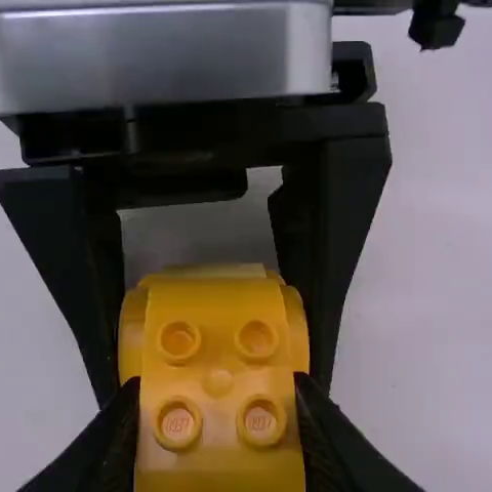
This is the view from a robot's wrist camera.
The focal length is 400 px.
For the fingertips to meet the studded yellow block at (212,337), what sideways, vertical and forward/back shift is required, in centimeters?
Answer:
0.2 to the left, then 1.6 up, then 0.2 forward
